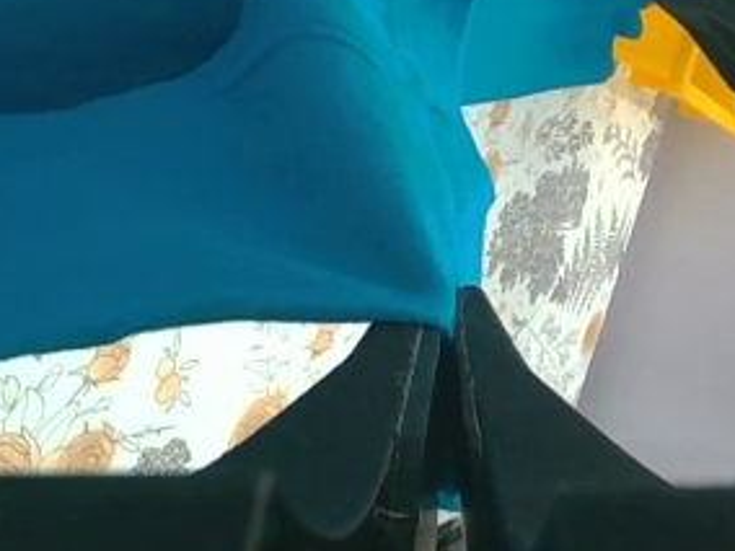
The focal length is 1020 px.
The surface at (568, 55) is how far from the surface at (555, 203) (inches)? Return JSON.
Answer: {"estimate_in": 5.6}
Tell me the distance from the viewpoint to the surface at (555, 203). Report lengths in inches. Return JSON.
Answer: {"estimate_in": 27.0}
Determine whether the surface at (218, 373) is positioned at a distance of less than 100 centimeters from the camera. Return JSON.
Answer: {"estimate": true}
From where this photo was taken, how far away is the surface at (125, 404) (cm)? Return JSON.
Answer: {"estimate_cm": 38.4}
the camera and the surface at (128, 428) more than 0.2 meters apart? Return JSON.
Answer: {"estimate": true}
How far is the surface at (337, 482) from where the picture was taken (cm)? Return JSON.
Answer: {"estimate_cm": 7.7}
